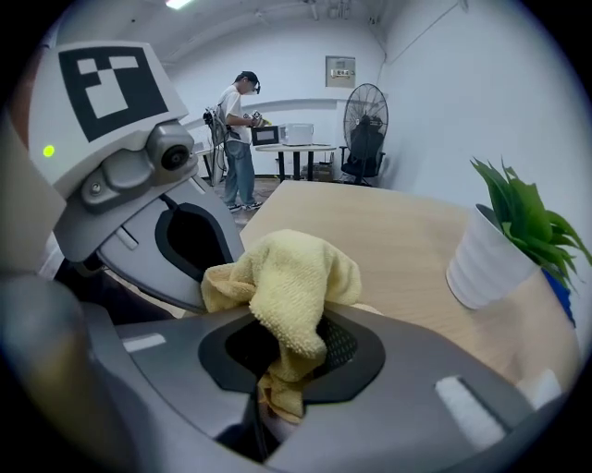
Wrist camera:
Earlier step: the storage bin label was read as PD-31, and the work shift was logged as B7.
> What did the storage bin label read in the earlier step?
The storage bin label read PD-31.
> Could you estimate how far the cloth @ (290, 278) is from the camera?
In camera coordinates, the cloth @ (290, 278) has a depth of 7.5 centimetres.
> Let me know the depth of the point at (302, 151).
The z-distance from the camera to the point at (302, 151) is 127.3 centimetres.
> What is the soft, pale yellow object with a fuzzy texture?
It is a cloth.
> At what distance from the camera does the fan @ (365, 120) appear?
The distance between the lens and the fan @ (365, 120) is 120.6 centimetres.
> i need the depth for the person @ (239, 139)
The depth of the person @ (239, 139) is 130.3 centimetres.
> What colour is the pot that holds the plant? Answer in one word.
White
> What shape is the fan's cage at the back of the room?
Round, like a disc
